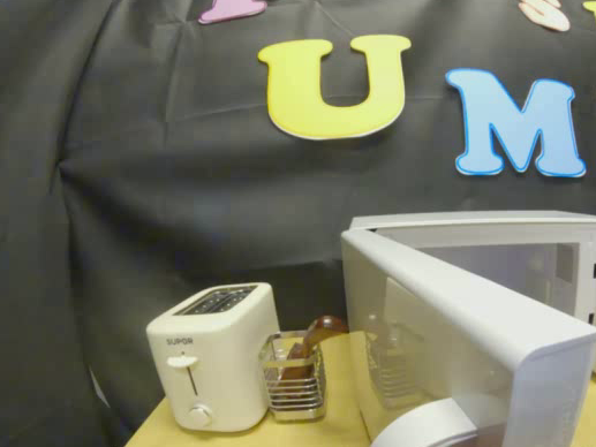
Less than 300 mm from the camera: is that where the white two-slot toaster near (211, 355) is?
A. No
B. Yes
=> A. No
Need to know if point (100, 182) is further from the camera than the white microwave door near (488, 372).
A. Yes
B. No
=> A. Yes
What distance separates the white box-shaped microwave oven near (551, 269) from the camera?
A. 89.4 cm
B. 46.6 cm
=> B. 46.6 cm
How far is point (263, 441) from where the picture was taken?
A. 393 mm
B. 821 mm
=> A. 393 mm
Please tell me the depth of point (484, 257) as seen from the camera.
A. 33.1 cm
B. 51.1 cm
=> B. 51.1 cm
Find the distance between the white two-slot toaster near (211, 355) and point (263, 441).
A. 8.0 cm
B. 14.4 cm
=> B. 14.4 cm
